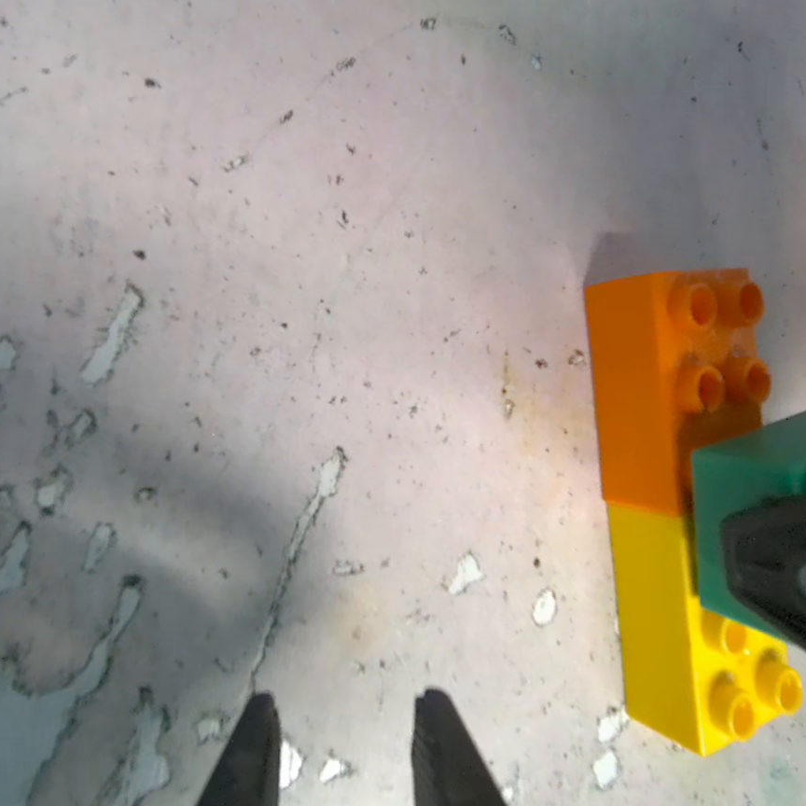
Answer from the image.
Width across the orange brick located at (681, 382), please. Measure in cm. About 3.8 cm.
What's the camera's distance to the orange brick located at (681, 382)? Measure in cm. About 12.9 cm.
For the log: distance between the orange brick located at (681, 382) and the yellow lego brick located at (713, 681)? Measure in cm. About 6.0 cm.
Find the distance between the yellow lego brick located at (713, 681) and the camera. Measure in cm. About 13.2 cm.
